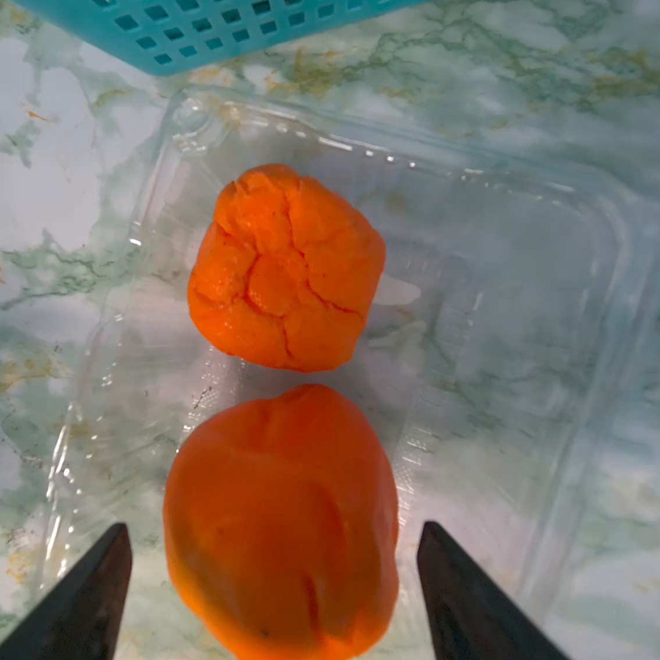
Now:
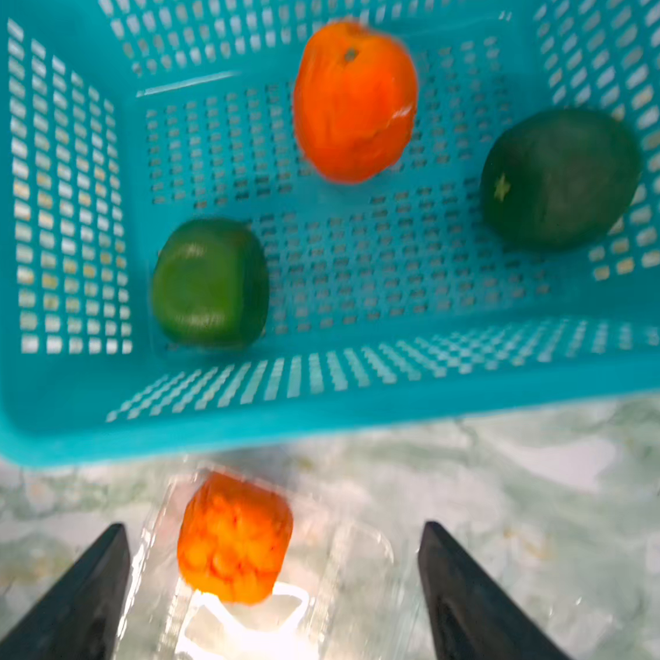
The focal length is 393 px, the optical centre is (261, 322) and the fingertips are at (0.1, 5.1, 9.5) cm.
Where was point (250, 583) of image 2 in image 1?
[315, 325]
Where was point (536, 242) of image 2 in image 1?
out of view
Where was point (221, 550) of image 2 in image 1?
[262, 270]
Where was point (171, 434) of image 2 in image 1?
out of view
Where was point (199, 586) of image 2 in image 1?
[226, 339]
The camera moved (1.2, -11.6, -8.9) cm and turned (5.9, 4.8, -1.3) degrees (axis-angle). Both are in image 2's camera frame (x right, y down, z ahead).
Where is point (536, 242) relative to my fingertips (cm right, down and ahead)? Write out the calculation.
Match in image 1: out of view, so can't triangulate
Depth by eye ≈ 21.0 cm
Right of the camera ≈ 14.7 cm
Down from the camera ≈ -3.9 cm
From the fingertips = (right, down, depth) − fingertips = (14.7, -3.9, 21.0) − (0.1, 5.1, 9.5) = (14.6, -9.0, 11.5) cm
Would closing now pinch that exact spot? no
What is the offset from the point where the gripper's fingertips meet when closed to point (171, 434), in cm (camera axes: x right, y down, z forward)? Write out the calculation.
Match in image 1: out of view, so can't triangulate
Depth by eye ≈ 15.9 cm
Right of the camera ≈ -3.6 cm
Down from the camera ≈ 4.2 cm
From the fingertips = (right, down, depth) − fingertips = (-3.6, 4.2, 15.9) − (0.1, 5.1, 9.5) = (-3.7, -0.9, 6.4) cm
Would closing now pinch that exact spot? no
